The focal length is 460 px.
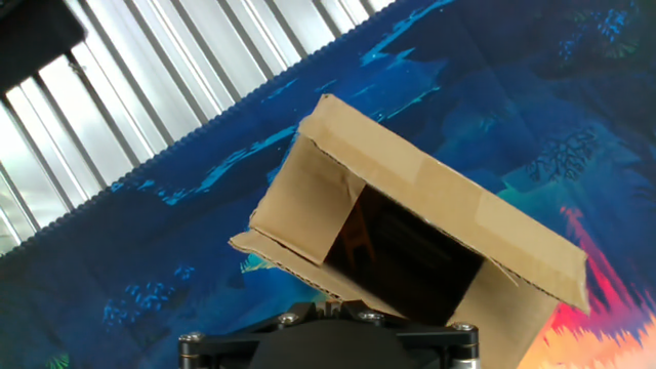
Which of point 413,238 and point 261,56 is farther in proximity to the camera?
point 261,56

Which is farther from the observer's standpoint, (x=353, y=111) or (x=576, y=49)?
(x=576, y=49)

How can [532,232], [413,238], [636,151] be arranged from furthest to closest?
[636,151], [413,238], [532,232]

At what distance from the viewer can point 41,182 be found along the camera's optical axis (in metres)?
0.46

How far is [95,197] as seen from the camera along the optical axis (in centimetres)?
45.9

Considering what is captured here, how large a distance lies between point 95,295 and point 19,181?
0.14 metres

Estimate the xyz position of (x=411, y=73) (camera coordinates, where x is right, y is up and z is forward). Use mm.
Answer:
(79, 116, 459)

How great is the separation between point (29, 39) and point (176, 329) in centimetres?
32.6

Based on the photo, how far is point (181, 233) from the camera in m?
0.46

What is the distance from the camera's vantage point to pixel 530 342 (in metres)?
0.32

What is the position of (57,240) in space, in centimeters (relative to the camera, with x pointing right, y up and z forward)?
(-27.0, -4.9, 45.8)

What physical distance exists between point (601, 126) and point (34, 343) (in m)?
0.59

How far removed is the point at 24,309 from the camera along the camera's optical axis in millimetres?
456

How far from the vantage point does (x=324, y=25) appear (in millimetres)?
462

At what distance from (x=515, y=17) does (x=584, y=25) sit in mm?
69

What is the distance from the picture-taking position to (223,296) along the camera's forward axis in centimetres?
45.4

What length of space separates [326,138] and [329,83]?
183 mm

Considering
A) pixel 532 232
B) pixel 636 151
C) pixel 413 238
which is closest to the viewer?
pixel 532 232

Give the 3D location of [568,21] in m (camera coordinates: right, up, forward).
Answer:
(0.233, 0.168, 0.458)

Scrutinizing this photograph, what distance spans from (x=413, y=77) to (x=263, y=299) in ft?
0.87

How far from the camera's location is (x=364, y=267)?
43.5 cm

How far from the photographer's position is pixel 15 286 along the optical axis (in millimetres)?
457
